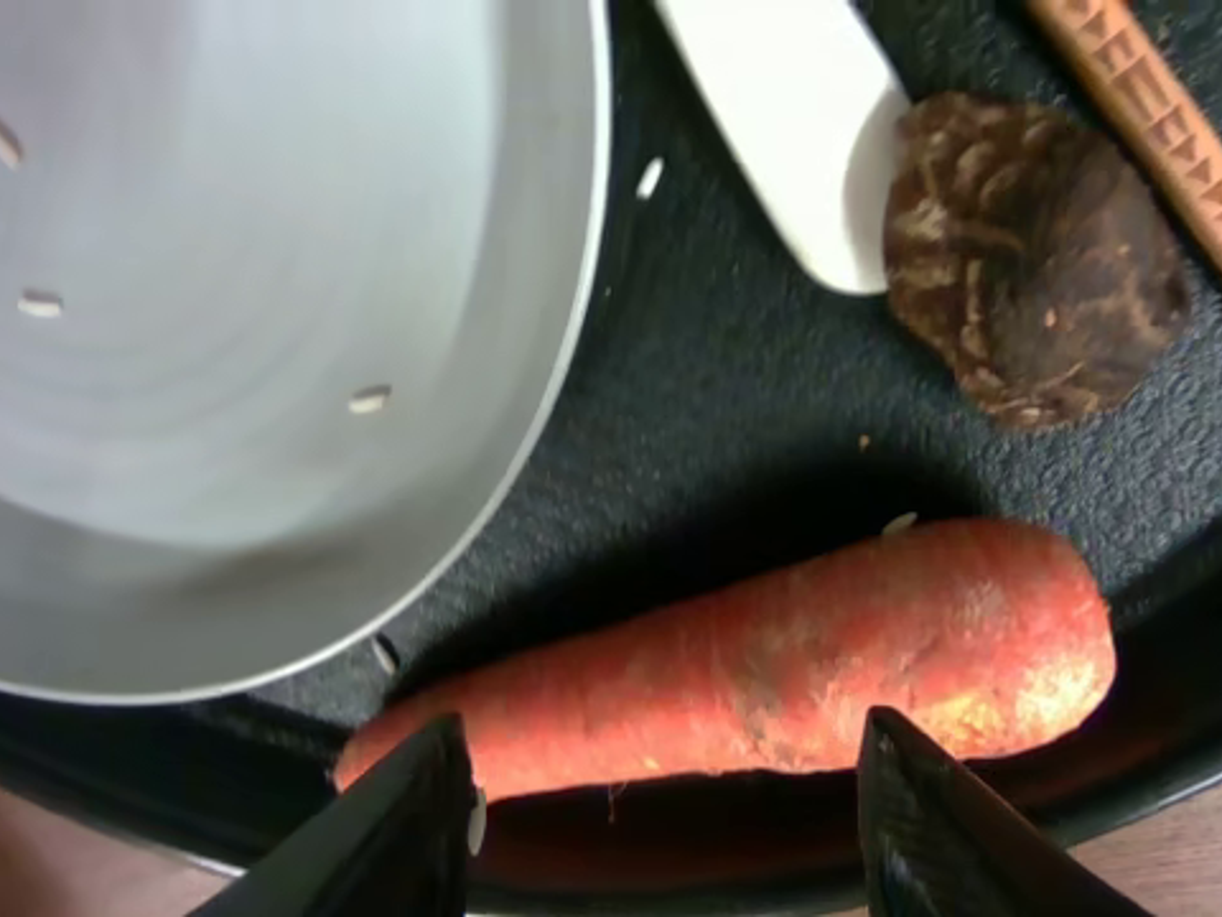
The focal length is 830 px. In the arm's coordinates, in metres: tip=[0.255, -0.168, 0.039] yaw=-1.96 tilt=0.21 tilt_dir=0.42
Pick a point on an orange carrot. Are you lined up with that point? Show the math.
Orange carrot: at (747, 663)
Going straight down, the gripper lands at: (693, 639)
Offset right in the image: about 0.008 m
Offset up in the image: about 0.000 m
Image right, in the arm's axes = (cos(yaw), sin(yaw)) = (cos(-1.96), sin(-1.96)) = (-0.379, -0.925)
Image up, in the arm's axes = (-sin(yaw), cos(yaw)) = (0.925, -0.379)
Move = offset right * image right + offset up * image up = 0.008 * (-0.379, -0.925) + 0.000 * (0.925, -0.379) = (-0.003, -0.007) m
New position = tip + move = (0.255, -0.168) + (-0.003, -0.007) = (0.252, -0.175) m
Distance to move = sqrt((-0.003)^2 + (-0.007)^2) = 0.008 m
Lined up (within 0.02 m)? 0.008 < 0.02, so yes
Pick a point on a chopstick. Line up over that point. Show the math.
Chopstick: at (1192, 179)
Going straight down, the gripper lands at: (693, 639)
Offset right in the image: about 0.061 m
Offset up in the image: about 0.064 m
Image right, in the arm's axes = (cos(yaw), sin(yaw)) = (cos(-1.96), sin(-1.96)) = (-0.379, -0.925)
Image up, in the arm's axes = (-sin(yaw), cos(yaw)) = (0.925, -0.379)
Move = offset right * image right + offset up * image up = 0.061 * (-0.379, -0.925) + 0.064 * (0.925, -0.379) = (0.036, -0.081) m
New position = tip + move = (0.255, -0.168) + (0.036, -0.081) = (0.291, -0.249) m
Distance to move = sqrt(0.036^2 + (-0.081)^2) = 0.089 m
Lined up already (within 0.02 m)? 0.089 >= 0.02, so no
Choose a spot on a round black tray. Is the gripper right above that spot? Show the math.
Round black tray: at (747, 408)
Going straight down, the gripper lands at: (693, 639)
Offset right in the image: about 0.005 m
Offset up in the image: about 0.030 m
Image right, in the arm's axes = (cos(yaw), sin(yaw)) = (cos(-1.96), sin(-1.96)) = (-0.379, -0.925)
Image up, in the arm's axes = (-sin(yaw), cos(yaw)) = (0.925, -0.379)
Move = offset right * image right + offset up * image up = 0.005 * (-0.379, -0.925) + 0.030 * (0.925, -0.379) = (0.026, -0.016) m
New position = tip + move = (0.255, -0.168) + (0.026, -0.016) = (0.281, -0.184) m
Distance to move = sqrt(0.026^2 + (-0.016)^2) = 0.031 m
Lined up (within 0.02 m)? 0.031 >= 0.02, so no
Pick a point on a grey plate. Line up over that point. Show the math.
Grey plate: at (187, 332)
Going straight down, the gripper lands at: (693, 639)
Offset right in the image: about -0.086 m
Offset up in the image: about 0.039 m
Image right, in the arm's axes = (cos(yaw), sin(yaw)) = (cos(-1.96), sin(-1.96)) = (-0.379, -0.925)
Image up, in the arm's axes = (-sin(yaw), cos(yaw)) = (0.925, -0.379)
Move = offset right * image right + offset up * image up = -0.086 * (-0.379, -0.925) + 0.039 * (0.925, -0.379) = (0.069, 0.065) m
New position = tip + move = (0.255, -0.168) + (0.069, 0.065) = (0.324, -0.103) m
Distance to move = sqrt(0.069^2 + 0.065^2) = 0.095 m
Lined up already (within 0.02 m)? 0.095 >= 0.02, so no
